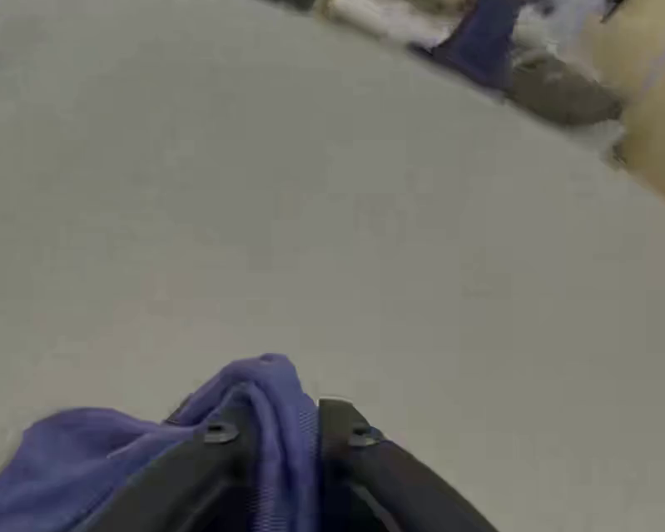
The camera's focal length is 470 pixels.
Q: camera to the spot at (454,88) distance pls
Give it in m.
A: roughly 0.989 m
Q: I need the actual distance from the spot at (454,88) to the spot at (632,145), not the on-screen one. Give it in m.
A: roughly 1.869 m
Q: From the camera, how far is the spot at (22,414)? Give it in m.
A: roughly 0.292 m
Q: does the spot at (503,144) exceed 2 m in distance from the camera
A: no
Q: depth of the spot at (445,429)
Give it in m.
A: roughly 0.442 m
Q: distance camera the spot at (171,141)
Give it in m.
A: roughly 0.522 m
Q: Estimate the distance that separates the spot at (503,144) and the spot at (171,141). Give it in m.
A: roughly 0.666 m
Q: How far is the spot at (22,414) to the spot at (445,429)? Give it in m.
A: roughly 0.369 m
